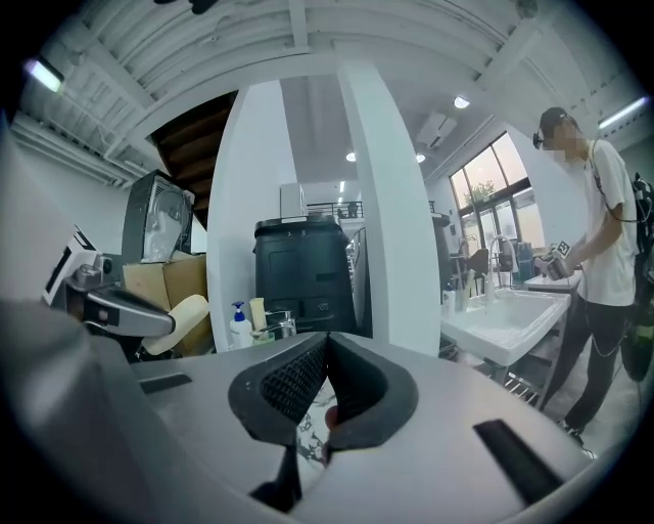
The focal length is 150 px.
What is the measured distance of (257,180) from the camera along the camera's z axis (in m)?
1.223

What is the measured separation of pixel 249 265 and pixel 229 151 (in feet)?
2.600

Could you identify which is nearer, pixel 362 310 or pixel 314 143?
pixel 362 310

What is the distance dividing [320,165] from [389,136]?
4.638 meters

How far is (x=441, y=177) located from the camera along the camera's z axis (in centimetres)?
433.8

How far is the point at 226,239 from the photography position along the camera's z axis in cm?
79.3

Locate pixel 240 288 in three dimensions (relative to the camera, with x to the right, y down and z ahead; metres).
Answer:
(-0.563, 0.199, 0.904)

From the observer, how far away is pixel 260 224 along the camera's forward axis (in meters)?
0.786

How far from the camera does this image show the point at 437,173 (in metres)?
4.384

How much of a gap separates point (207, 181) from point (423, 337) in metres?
2.864

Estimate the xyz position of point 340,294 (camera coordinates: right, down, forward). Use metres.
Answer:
(0.068, 0.203, 0.830)

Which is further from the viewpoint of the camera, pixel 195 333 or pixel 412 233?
pixel 195 333

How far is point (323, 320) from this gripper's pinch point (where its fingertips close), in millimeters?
739

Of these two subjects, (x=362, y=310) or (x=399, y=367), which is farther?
(x=362, y=310)

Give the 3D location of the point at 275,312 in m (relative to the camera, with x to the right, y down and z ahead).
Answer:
(-0.283, 0.296, 0.774)

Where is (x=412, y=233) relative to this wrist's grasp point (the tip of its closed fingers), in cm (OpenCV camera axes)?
(30.0, -13.4, 39.1)

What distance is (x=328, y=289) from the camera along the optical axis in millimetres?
810

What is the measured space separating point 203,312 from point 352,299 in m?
0.799

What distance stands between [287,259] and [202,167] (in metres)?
2.035

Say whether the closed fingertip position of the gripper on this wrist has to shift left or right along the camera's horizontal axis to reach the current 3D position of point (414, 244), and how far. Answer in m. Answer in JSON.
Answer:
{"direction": "right", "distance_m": 0.306}

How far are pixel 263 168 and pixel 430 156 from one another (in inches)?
238.04

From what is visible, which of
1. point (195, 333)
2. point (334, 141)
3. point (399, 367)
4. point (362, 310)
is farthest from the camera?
point (334, 141)

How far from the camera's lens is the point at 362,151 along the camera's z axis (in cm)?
60.7

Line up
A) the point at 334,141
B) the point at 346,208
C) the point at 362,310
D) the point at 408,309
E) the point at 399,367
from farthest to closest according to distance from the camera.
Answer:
the point at 346,208 → the point at 334,141 → the point at 362,310 → the point at 408,309 → the point at 399,367

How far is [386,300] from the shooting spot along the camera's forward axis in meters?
0.497

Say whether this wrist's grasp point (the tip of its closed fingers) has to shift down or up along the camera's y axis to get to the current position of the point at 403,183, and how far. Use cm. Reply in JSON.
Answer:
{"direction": "up", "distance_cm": 32.6}

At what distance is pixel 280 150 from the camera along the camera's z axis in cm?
202.4
